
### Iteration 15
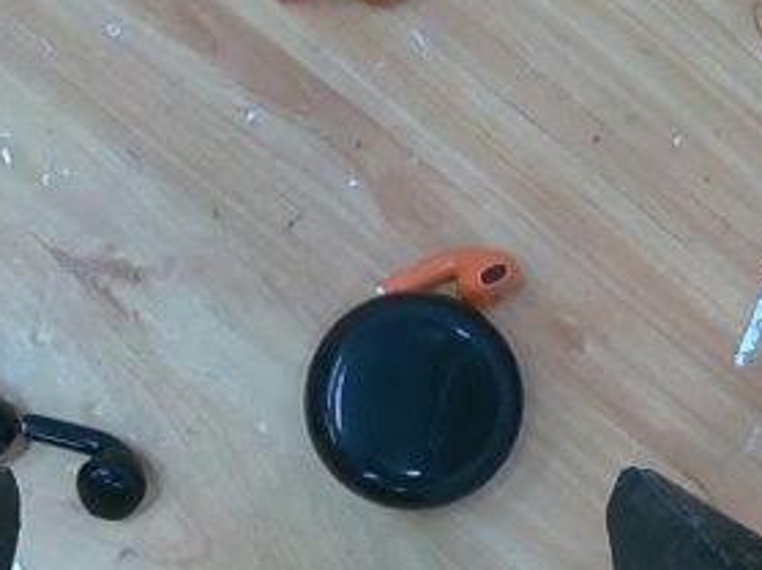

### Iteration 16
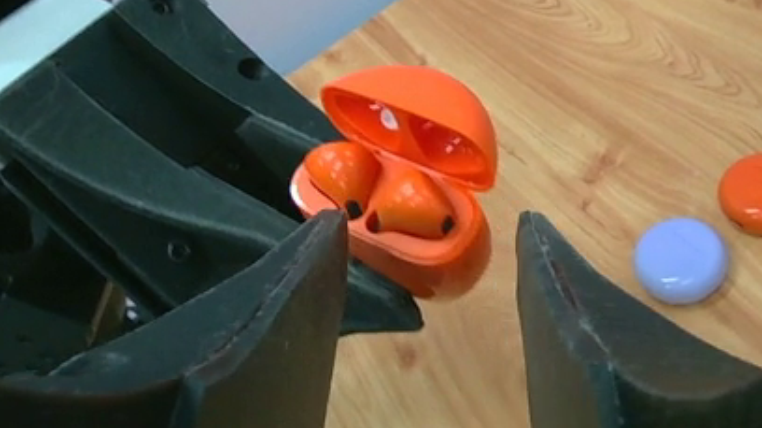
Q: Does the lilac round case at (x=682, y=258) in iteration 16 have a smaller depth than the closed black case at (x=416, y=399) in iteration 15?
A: No.
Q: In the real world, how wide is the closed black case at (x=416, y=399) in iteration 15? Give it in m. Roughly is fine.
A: 0.05
